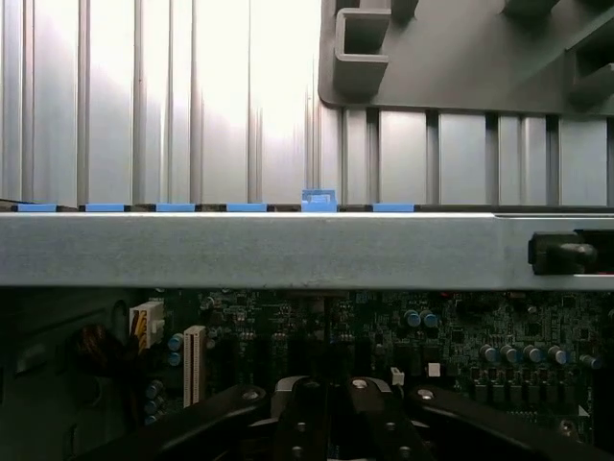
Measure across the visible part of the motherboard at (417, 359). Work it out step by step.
Actual size: about 27.0 cm
Edges: (151, 348), (600, 368)
Size in pixels = sqrt((600 - 151)^2 + (368 - 348)^2) = 449 px
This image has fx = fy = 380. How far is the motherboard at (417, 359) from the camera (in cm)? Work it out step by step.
Distance from the camera = focal length * actual size / size in pixels = 380 * 27.0 / 449 = 22.9 cm
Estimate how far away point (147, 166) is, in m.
0.253
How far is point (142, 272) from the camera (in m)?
0.084
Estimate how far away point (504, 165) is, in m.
0.248
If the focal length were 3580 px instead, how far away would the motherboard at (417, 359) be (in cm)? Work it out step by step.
Distance from the camera = focal length * actual size / size in pixels = 3580 * 27.0 / 449 = 215.3 cm
